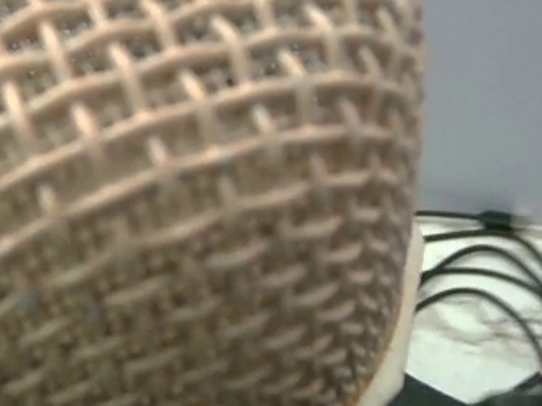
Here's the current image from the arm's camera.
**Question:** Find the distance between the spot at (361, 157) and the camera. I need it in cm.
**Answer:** 6.2 centimeters

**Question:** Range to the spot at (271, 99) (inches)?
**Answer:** 2.2 inches

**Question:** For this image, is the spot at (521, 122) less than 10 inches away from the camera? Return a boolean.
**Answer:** False

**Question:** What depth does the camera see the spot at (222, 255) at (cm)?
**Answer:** 5.6 centimeters

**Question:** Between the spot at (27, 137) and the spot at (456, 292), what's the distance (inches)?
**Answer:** 25.2 inches

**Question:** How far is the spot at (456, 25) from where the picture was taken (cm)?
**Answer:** 54.8 centimeters

